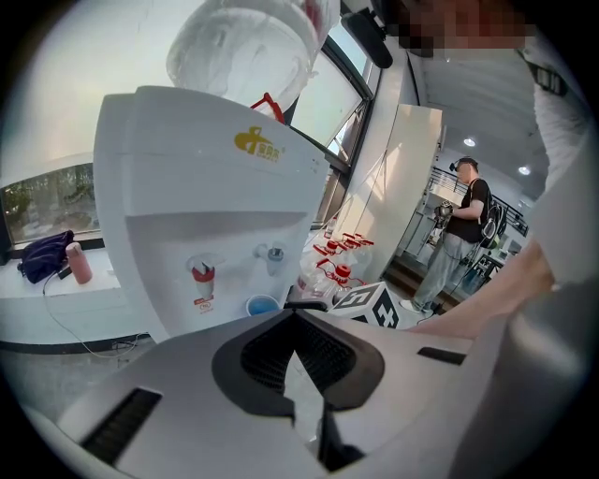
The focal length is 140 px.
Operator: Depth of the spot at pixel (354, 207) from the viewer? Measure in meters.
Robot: It's roughly 1.325 m from the lens.
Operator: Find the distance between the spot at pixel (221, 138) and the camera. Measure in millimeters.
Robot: Looks like 96 mm.
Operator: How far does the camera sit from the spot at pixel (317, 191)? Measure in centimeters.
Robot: That's 23.0 cm.
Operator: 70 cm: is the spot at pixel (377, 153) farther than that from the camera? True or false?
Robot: true
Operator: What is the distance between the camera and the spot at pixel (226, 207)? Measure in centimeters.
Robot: The spot at pixel (226, 207) sits about 13.2 cm away.
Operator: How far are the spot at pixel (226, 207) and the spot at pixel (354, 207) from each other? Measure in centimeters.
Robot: Somewhere around 138.6 cm.
